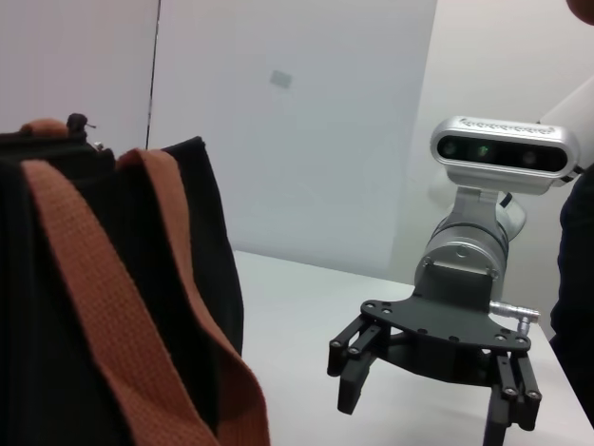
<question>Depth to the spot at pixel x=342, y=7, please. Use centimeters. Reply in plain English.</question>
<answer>From where the picture was taken, the spot at pixel x=342, y=7 is about 83.7 centimeters away.</answer>
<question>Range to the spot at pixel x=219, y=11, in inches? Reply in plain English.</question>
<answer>The depth of the spot at pixel x=219, y=11 is 33.6 inches.</answer>
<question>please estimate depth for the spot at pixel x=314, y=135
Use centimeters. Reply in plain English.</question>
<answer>The spot at pixel x=314, y=135 sits 88.5 centimeters from the camera.</answer>
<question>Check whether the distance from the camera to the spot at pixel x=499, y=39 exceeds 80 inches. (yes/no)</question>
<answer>no</answer>
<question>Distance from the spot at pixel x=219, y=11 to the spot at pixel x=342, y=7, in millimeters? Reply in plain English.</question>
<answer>The spot at pixel x=342, y=7 and the spot at pixel x=219, y=11 sit about 180 millimeters from each other.</answer>
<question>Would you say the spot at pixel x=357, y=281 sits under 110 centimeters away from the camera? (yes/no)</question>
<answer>yes</answer>
